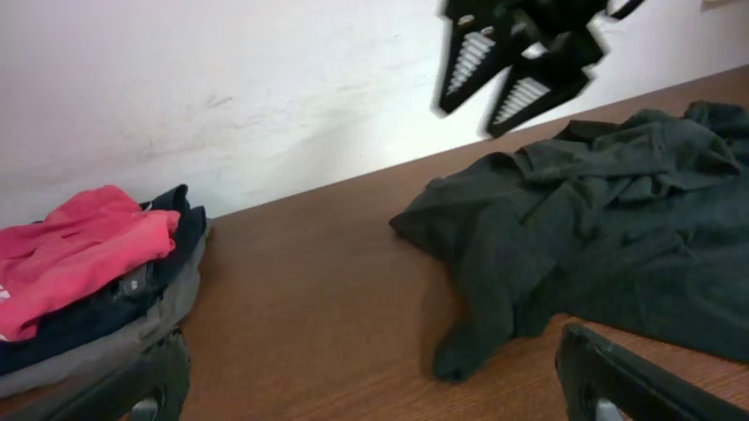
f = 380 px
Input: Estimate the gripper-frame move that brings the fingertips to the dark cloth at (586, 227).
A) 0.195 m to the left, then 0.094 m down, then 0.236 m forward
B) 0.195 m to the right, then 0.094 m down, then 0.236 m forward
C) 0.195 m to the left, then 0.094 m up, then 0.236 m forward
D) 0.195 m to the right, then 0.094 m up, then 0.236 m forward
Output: B
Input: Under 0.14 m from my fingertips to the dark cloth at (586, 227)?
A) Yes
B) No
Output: B
